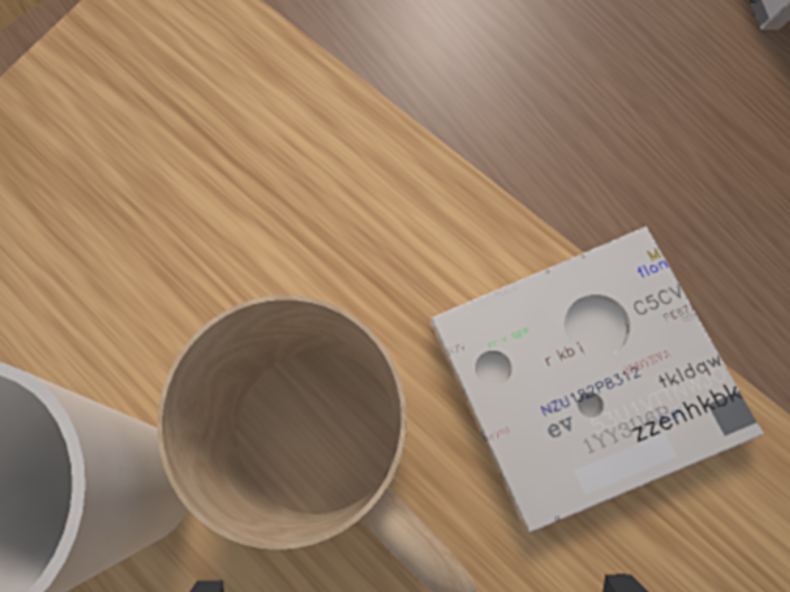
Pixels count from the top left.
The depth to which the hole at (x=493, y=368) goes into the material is 0.5 cm.
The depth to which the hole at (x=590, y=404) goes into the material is 0.6 cm.
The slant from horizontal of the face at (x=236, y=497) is 86°.
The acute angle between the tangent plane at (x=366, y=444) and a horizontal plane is 0°.
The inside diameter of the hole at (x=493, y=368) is 1.3 cm.
